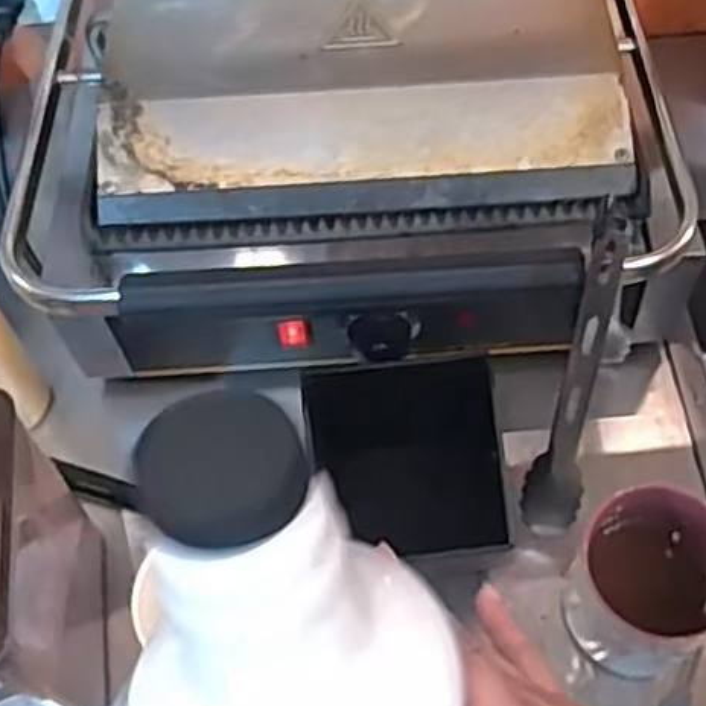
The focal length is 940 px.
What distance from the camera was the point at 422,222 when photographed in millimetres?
594

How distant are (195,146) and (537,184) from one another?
218mm

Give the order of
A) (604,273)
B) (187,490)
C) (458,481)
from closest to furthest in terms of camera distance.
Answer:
1. (187,490)
2. (604,273)
3. (458,481)

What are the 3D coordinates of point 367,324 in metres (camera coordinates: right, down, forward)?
(0.010, -0.019, 0.639)

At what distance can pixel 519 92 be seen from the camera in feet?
1.910

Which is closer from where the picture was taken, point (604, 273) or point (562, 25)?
point (604, 273)

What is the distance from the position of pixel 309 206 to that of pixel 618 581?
28.9cm

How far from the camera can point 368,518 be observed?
0.583 m

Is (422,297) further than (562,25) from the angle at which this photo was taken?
No

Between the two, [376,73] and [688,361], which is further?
[688,361]

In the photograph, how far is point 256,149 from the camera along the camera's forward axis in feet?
1.938

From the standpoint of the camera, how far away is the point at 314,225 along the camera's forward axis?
1.955ft

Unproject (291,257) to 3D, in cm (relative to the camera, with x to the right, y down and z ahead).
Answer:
(-4.8, -7.4, 73.2)

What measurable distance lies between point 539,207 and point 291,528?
0.414m

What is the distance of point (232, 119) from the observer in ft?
1.943

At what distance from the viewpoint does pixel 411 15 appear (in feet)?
2.023

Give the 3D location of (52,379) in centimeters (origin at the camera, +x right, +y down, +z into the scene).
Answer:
(-22.8, 1.9, 73.8)

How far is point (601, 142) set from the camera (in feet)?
1.893

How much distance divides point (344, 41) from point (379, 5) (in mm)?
41

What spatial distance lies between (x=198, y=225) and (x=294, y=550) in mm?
408

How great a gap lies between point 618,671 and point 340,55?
0.425 metres

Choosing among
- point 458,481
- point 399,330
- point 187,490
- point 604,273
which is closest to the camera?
point 187,490

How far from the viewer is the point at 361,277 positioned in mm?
525
